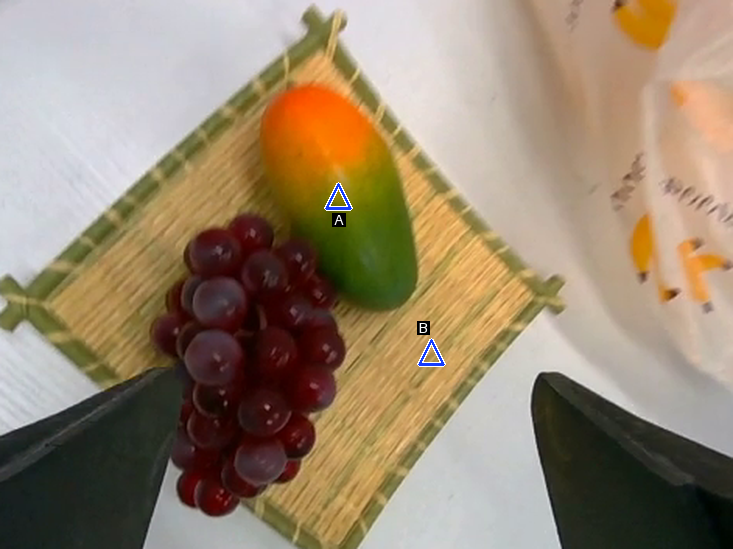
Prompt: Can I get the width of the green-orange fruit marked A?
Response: ~5.8 centimeters

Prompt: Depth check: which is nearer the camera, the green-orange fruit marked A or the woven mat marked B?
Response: the green-orange fruit

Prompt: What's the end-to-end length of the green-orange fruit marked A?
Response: ~11.7 centimeters

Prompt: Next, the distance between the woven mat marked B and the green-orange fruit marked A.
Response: ~12.2 centimeters

